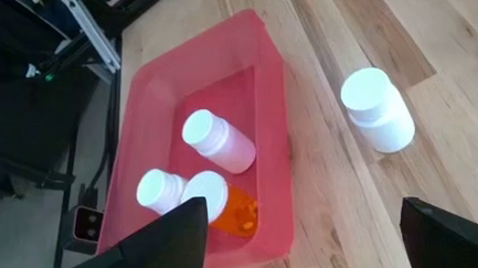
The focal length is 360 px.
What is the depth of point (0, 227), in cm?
260.6
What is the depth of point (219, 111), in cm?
43.6
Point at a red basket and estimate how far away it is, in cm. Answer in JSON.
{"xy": [219, 75], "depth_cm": 45.2}
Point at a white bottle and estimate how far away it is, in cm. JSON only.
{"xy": [378, 111], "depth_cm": 24.9}
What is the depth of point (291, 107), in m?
0.378
